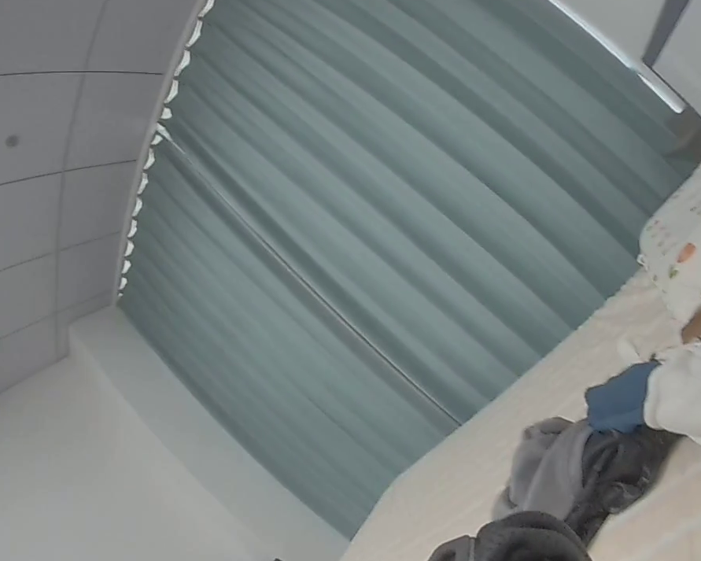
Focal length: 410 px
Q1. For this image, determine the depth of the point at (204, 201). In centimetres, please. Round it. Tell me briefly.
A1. Depth: 252 centimeters.

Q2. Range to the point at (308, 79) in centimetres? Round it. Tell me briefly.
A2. Roughly 192 centimeters from the viewpoint.

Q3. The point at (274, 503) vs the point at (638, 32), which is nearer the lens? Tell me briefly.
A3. It looks like the point at (638, 32) is nearer.

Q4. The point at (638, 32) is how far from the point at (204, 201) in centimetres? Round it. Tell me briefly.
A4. Looks like 234 centimeters.

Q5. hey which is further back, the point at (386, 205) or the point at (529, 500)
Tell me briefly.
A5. I'd go with the point at (386, 205).

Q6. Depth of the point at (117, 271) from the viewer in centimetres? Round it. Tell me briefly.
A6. About 329 centimeters from the camera.

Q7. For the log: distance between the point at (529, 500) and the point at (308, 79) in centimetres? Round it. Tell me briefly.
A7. Just about 198 centimeters.

